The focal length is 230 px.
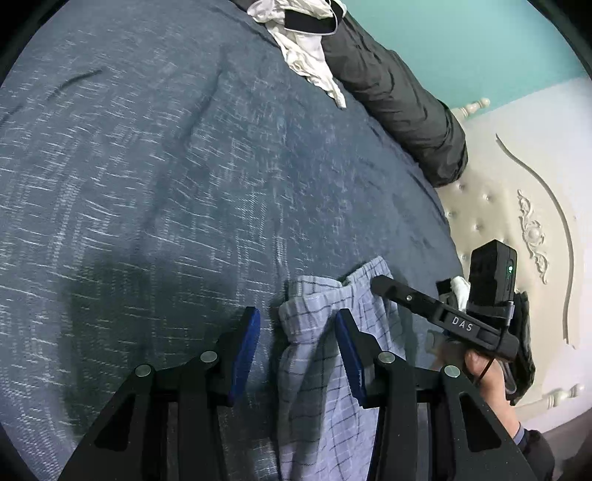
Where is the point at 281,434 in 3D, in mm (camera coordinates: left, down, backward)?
(9, 115, -100)

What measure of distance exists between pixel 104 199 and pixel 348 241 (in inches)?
8.25

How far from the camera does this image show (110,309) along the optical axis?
0.229 feet

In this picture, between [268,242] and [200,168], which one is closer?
[200,168]

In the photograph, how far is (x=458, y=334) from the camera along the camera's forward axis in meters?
0.14

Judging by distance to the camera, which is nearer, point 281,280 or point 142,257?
point 142,257

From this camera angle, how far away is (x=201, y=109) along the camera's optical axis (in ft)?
0.48

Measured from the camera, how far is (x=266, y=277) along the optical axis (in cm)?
14.0

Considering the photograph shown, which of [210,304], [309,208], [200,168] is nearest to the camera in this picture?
[210,304]

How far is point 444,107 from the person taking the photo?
2.299 ft

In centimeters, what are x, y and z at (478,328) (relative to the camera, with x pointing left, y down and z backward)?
(-15.4, 7.2, -13.7)

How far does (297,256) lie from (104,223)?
5.04 inches

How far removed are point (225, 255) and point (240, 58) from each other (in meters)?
0.27

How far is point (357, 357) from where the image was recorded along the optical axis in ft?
0.26

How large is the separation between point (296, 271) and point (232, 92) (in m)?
0.18

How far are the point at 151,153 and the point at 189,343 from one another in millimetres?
107

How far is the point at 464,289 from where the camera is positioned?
43.3cm

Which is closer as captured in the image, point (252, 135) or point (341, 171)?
point (252, 135)

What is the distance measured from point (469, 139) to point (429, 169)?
355mm

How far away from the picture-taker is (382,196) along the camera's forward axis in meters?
0.37

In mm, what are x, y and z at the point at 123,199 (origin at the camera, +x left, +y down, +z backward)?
(86, -22, -89)

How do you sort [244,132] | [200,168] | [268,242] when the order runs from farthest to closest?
[244,132]
[268,242]
[200,168]

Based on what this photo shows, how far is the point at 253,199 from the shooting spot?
0.510 feet
